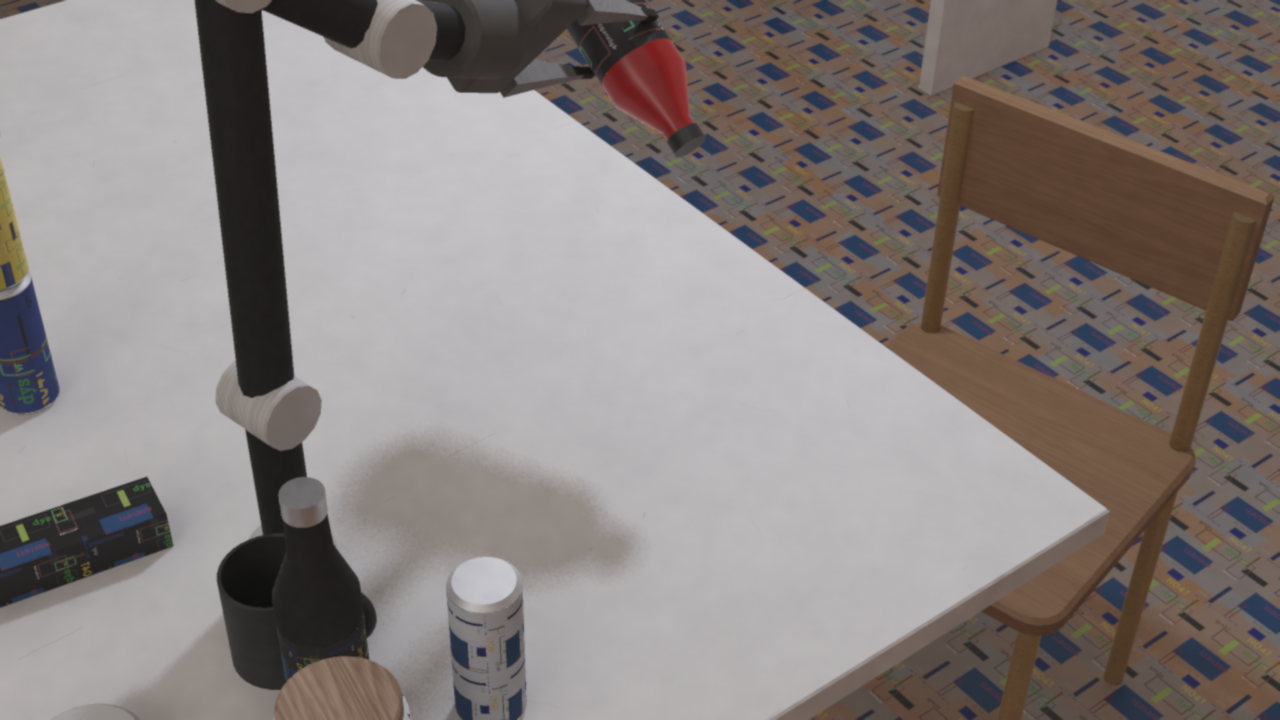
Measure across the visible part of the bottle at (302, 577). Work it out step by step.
Physical size ≈ 5.1 cm
Opposite edges: (275, 582), (351, 570)
Size in the image = √((351 - 275)² + (582 - 570)²) = 77 px
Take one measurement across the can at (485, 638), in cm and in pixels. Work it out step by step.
Physical size ≈ 5.2 cm
Opposite edges: (450, 640), (524, 637)
Size in the image = √((524 - 450)² + (640 - 637)²) = 74 px
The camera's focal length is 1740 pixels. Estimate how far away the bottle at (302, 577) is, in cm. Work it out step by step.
Depth = focal length × physical size / size in the image = 1740 × 5.1 / 77 = 115.2 cm
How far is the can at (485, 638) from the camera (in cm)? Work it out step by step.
Depth = focal length × physical size / size in the image = 1740 × 5.2 / 74 = 122.3 cm
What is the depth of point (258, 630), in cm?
125.6
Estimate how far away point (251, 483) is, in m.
1.47
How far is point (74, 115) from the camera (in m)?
1.92
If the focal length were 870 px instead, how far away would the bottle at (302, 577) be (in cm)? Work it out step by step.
Depth = focal length × physical size / size in the image = 870 × 5.1 / 77 = 57.6 cm
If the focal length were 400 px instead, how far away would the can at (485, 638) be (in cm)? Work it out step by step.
Depth = focal length × physical size / size in the image = 400 × 5.2 / 74 = 28.1 cm
